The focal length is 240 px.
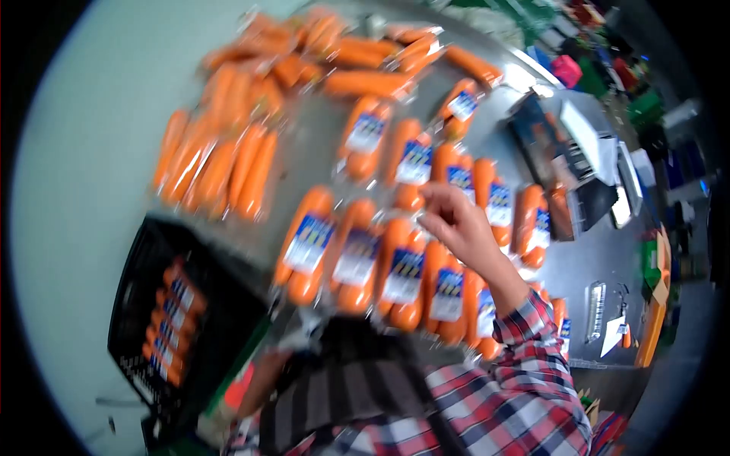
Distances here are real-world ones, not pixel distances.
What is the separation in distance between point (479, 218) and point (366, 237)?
22.9 centimetres

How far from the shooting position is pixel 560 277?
0.507m

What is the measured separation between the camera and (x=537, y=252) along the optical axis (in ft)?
1.550

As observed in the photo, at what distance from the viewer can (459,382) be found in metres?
0.195

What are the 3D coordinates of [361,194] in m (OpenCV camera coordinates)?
(-0.017, -0.071, 0.486)

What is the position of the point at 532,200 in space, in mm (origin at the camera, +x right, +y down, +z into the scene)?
(429, -73, 505)

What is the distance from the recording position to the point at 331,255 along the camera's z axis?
424 mm

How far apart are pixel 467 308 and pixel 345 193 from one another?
0.343 metres

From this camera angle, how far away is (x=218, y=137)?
0.365 meters

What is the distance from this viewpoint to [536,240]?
476mm

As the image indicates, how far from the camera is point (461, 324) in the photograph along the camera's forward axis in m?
0.402

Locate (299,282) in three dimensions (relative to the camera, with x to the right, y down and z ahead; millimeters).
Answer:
(-122, 94, 389)

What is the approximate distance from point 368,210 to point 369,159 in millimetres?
107

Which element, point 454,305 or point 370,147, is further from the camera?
point 370,147

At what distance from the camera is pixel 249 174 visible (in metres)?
0.452

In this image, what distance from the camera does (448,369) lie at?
0.740 feet

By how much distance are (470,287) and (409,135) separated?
35.4 cm

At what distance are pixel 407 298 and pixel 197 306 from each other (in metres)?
0.591

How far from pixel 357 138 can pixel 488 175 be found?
31.4 centimetres
